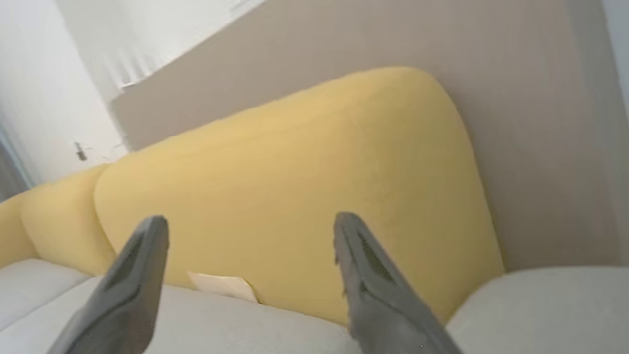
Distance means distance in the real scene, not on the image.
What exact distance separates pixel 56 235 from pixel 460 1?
5.618ft

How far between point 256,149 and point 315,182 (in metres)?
0.145

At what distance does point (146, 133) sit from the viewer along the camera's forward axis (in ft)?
5.155

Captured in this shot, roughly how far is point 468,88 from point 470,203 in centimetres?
19.9

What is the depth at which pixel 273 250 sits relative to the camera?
0.796 metres

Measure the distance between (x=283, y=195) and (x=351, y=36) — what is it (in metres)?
0.372

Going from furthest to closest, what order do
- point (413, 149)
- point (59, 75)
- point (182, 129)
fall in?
point (59, 75), point (182, 129), point (413, 149)

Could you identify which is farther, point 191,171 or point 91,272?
point 91,272

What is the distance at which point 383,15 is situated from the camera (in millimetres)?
831

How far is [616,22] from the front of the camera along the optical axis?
849 mm

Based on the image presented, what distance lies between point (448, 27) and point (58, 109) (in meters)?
1.891

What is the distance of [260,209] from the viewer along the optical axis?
0.776 metres

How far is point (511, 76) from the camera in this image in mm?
748

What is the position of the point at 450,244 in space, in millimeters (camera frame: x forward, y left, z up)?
(711, -210, -106)

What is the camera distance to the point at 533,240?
0.834 meters

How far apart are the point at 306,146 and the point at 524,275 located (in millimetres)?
352

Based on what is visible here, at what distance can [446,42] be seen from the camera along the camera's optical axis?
2.568 feet

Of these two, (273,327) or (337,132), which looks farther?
(273,327)

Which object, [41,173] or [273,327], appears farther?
[41,173]

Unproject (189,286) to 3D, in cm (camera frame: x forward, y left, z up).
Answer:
(109.1, 32.7, -28.8)

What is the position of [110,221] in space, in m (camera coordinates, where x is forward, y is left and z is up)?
(1.315, 0.658, -0.143)

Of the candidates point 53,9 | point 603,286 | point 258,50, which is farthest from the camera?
point 53,9

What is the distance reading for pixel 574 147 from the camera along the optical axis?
29.06 inches
